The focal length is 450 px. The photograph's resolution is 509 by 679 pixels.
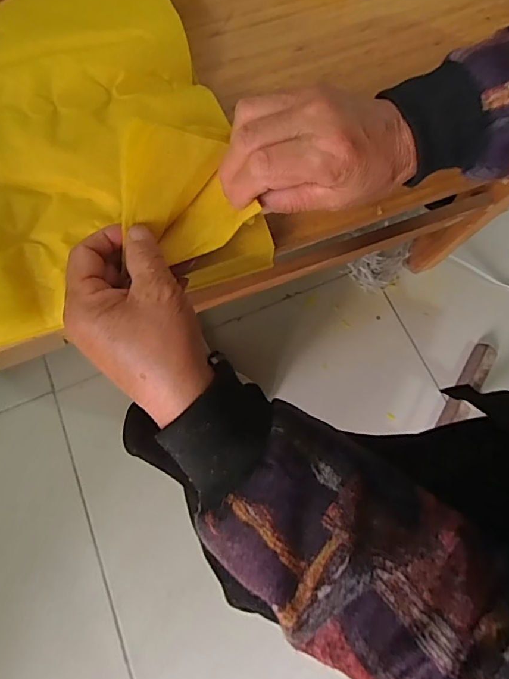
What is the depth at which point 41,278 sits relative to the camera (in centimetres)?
27.6

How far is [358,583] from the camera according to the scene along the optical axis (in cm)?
23.7

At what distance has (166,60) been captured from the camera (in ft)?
1.026

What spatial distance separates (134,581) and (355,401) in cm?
43.0

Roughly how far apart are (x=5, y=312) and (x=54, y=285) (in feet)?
0.108

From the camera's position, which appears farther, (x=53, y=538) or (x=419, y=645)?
(x=53, y=538)

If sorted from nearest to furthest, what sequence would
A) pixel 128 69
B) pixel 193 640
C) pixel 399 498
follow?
1. pixel 399 498
2. pixel 128 69
3. pixel 193 640

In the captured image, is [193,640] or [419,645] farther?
[193,640]

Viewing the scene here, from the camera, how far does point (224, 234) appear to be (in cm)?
26.8

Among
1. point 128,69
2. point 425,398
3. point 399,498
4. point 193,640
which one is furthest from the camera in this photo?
point 425,398

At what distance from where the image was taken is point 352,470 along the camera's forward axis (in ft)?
0.847

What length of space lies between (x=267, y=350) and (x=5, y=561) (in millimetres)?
515

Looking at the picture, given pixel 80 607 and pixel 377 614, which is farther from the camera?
pixel 80 607

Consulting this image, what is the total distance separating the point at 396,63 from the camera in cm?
37.1

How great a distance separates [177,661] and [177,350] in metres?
0.615

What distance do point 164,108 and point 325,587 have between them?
305 mm

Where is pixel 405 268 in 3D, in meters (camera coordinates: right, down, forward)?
(0.270, -0.146, 0.834)

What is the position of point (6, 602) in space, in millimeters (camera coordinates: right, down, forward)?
(-373, 372, 708)

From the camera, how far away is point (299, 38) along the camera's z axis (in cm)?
36.7

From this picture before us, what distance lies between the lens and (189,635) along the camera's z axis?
697 millimetres

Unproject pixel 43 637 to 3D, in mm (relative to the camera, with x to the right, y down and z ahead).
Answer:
(-310, 410, 702)

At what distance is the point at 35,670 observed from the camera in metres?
0.692

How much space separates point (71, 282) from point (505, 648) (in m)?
0.256
